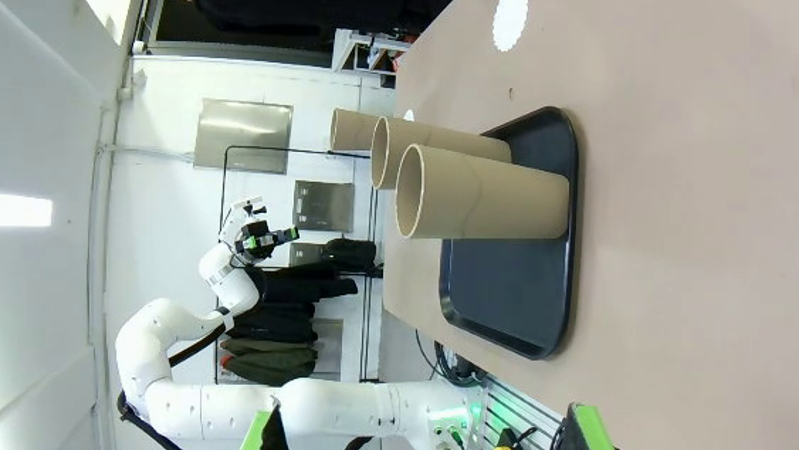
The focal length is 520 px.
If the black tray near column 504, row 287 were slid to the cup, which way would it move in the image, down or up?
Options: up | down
up
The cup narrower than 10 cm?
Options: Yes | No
Yes
